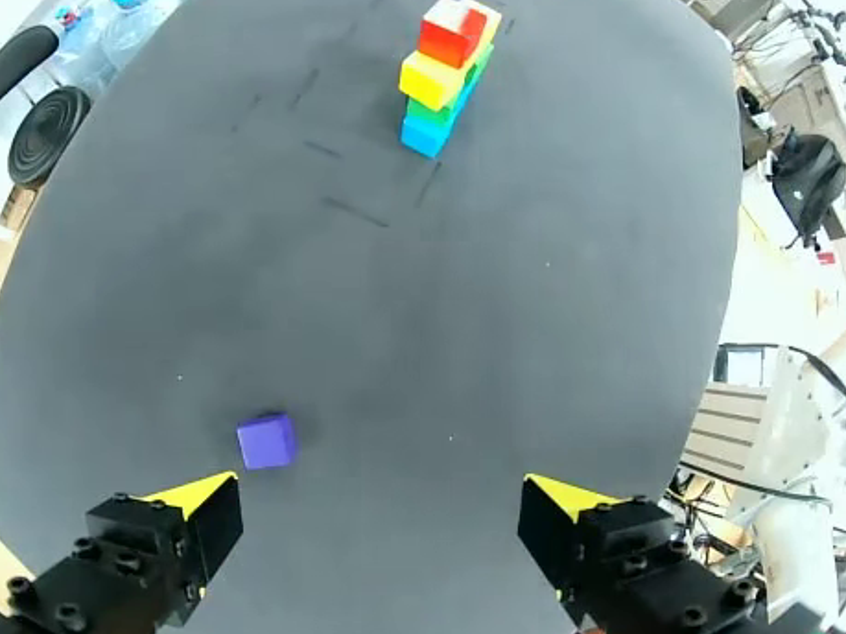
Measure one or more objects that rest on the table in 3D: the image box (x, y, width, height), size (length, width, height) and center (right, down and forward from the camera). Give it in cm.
purple cube: [238, 413, 59, 57]; [3.5, 3.3, 2.9]; [-10.1, 8.1, 23.6] cm

